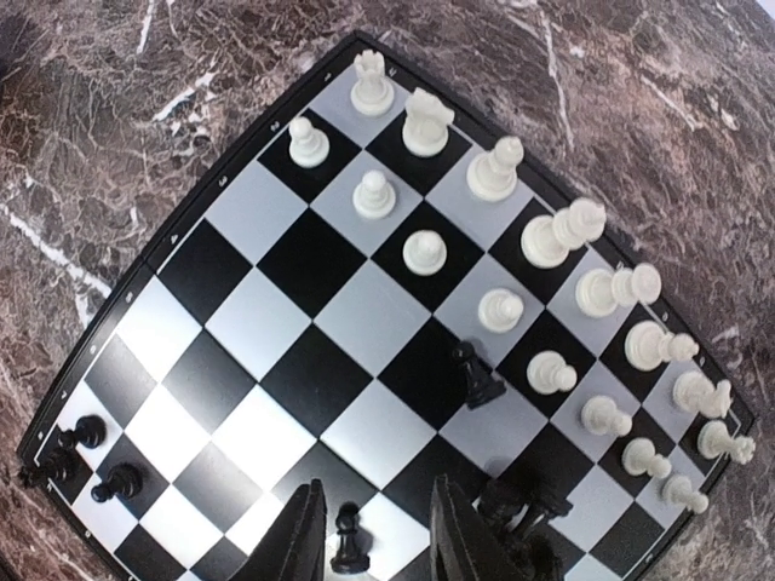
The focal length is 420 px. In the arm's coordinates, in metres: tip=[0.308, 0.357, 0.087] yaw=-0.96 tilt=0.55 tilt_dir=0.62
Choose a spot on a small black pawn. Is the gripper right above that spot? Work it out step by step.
Small black pawn: at (486, 387)
Going straight down, the gripper lands at: (378, 444)
Error right in the image: about 0.037 m
Error up in the image: about 0.022 m
Image right, in the arm's axes = (cos(yaw), sin(yaw)) = (cos(-0.96), sin(-0.96)) = (0.574, -0.819)
Image up, in the arm's axes = (-sin(yaw), cos(yaw)) = (0.819, 0.574)
Move = error right * image right + error up * image up = 0.037 * (0.574, -0.819) + 0.022 * (0.819, 0.574) = (0.039, -0.018) m
Goal = tip + move = (0.308, 0.357) + (0.039, -0.018) = (0.347, 0.339) m
Length of the move = sqrt(0.039^2 + (-0.018)^2) = 0.043 m
Lined up (within 0.02 m)? 0.043 >= 0.02, so no
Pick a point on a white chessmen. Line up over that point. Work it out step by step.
White chessmen: at (426, 133)
Going straight down, the gripper lands at: (378, 444)
Error right in the image: about 0.018 m
Error up in the image: about 0.115 m
Image right, in the arm's axes = (cos(yaw), sin(yaw)) = (cos(-0.96), sin(-0.96)) = (0.574, -0.819)
Image up, in the arm's axes = (-sin(yaw), cos(yaw)) = (0.819, 0.574)
Move = error right * image right + error up * image up = 0.018 * (0.574, -0.819) + 0.115 * (0.819, 0.574) = (0.105, 0.051) m
Goal = tip + move = (0.308, 0.357) + (0.105, 0.051) = (0.413, 0.408) m
Length of the move = sqrt(0.105^2 + 0.051^2) = 0.117 m
Already lined up (within 0.02 m)? 0.117 >= 0.02, so no
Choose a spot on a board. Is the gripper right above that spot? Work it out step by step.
Board: at (268, 351)
Going straight down, the gripper lands at: (378, 444)
Error right in the image: about -0.043 m
Error up in the image: about 0.035 m
Image right, in the arm's axes = (cos(yaw), sin(yaw)) = (cos(-0.96), sin(-0.96)) = (0.574, -0.819)
Image up, in the arm's axes = (-sin(yaw), cos(yaw)) = (0.819, 0.574)
Move = error right * image right + error up * image up = -0.043 * (0.574, -0.819) + 0.035 * (0.819, 0.574) = (0.004, 0.055) m
Goal = tip + move = (0.308, 0.357) + (0.004, 0.055) = (0.312, 0.412) m
Length of the move = sqrt(0.004^2 + 0.055^2) = 0.055 m
Lined up (within 0.02 m)? 0.055 >= 0.02, so no
